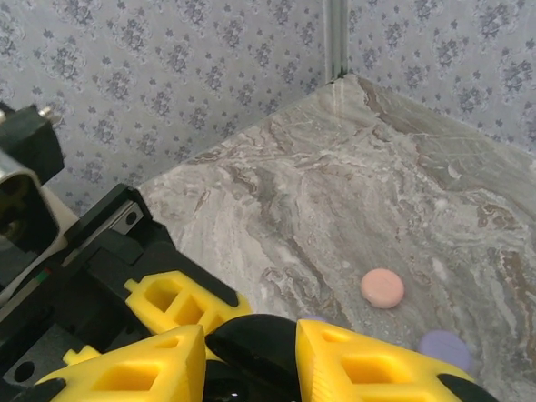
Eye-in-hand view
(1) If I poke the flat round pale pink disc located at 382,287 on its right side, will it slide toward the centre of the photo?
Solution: Yes
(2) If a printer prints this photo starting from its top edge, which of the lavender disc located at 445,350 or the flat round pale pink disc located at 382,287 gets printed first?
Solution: The flat round pale pink disc
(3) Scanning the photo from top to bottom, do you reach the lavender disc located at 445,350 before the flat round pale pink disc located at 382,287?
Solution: No
